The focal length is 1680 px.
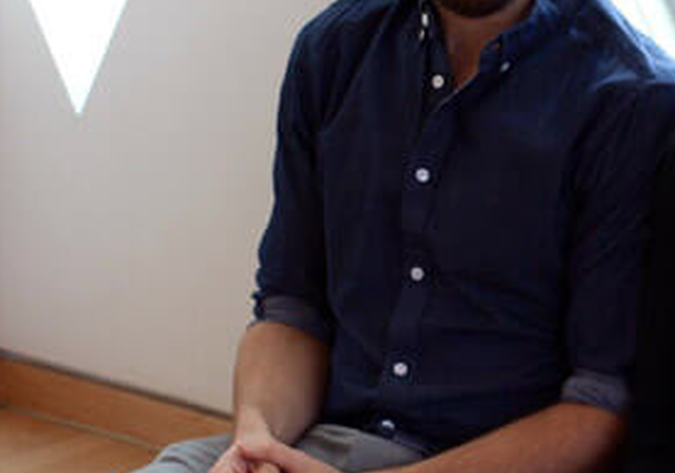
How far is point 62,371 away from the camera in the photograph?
3.47 m

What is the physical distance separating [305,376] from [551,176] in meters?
0.46

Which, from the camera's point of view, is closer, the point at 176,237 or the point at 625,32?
the point at 625,32

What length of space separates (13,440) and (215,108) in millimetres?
842

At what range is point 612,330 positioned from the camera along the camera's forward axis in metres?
1.96

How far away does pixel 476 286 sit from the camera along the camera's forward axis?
205 cm

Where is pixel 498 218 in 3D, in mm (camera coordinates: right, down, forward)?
(193, -22, 2019)

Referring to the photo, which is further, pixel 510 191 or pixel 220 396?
pixel 220 396

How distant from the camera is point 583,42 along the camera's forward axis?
204 centimetres

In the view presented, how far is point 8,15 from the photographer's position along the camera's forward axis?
3.40 m

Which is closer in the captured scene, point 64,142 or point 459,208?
point 459,208

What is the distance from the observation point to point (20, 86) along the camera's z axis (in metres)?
3.42

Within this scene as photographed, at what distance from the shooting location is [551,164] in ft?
6.51

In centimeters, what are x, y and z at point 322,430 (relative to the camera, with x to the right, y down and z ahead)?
(-2, 24, 215)

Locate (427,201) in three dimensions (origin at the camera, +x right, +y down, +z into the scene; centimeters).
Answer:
(11, -4, 206)

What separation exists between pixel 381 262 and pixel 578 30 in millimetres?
382

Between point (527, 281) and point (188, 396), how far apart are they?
52.1 inches

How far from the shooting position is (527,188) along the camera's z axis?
200cm

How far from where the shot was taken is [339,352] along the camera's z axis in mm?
2192

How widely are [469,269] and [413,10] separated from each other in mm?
361

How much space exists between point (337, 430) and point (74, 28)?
151cm
